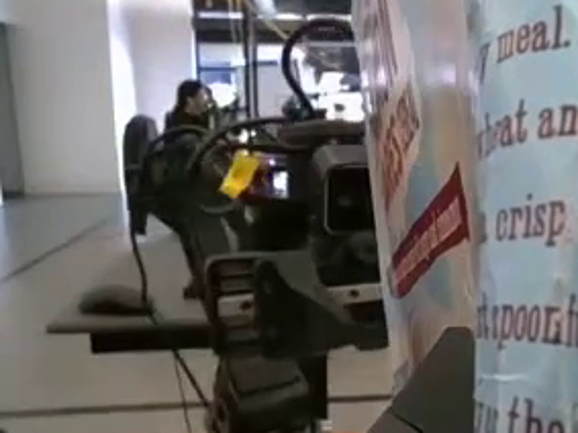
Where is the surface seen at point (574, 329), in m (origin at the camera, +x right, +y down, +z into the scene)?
(0.027, 0.011, 0.058)

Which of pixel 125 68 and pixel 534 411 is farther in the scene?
pixel 125 68

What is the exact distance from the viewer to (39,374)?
3.204 meters

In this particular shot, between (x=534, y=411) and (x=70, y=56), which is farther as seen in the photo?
(x=70, y=56)

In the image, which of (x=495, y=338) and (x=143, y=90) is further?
(x=143, y=90)

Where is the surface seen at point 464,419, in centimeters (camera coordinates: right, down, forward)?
(1.9, 2.2, 6.9)

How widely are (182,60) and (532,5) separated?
569.3cm

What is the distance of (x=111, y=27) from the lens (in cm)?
560.2

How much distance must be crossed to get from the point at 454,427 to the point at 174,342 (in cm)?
106.1

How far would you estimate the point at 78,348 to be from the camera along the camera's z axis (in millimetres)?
3481

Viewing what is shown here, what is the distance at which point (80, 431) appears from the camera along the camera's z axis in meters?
2.653

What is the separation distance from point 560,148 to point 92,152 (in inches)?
236.95

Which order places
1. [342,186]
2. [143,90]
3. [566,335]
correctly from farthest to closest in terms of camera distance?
[143,90]
[342,186]
[566,335]

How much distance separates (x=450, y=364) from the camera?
8.6cm

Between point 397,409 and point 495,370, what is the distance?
0.016m

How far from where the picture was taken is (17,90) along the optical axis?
5.894 meters

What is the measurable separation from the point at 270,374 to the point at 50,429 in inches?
91.96

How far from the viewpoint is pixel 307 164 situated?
0.454 metres

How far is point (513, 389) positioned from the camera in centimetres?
6.0

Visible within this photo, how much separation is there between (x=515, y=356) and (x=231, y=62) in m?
5.501

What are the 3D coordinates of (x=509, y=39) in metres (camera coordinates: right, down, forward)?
(0.022, -0.018, 0.063)

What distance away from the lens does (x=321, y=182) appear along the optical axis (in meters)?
0.415

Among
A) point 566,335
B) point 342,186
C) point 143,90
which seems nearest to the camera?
point 566,335
